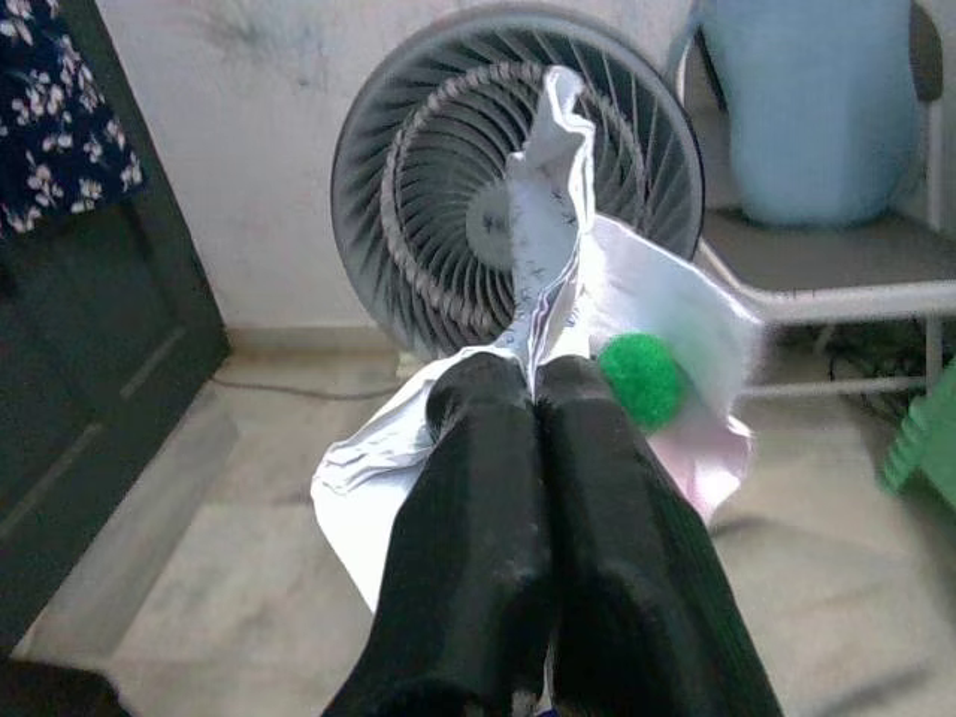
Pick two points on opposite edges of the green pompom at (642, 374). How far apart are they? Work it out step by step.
Actual span ≈ 1.9 cm
Edges: (622, 335), (668, 422)
Apparent span = sqrt((668 - 622)^2 + (422 - 335)^2) = 98 px
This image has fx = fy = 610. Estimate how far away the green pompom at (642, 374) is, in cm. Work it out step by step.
Distance = focal length * actual span / apparent span = 610 * 1.9 / 98 = 11.8 cm
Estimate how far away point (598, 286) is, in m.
0.125
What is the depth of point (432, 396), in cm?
9.2
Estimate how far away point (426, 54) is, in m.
0.386
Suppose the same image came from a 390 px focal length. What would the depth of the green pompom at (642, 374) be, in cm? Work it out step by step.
Distance = focal length * actual span / apparent span = 390 * 1.9 / 98 = 7.6 cm
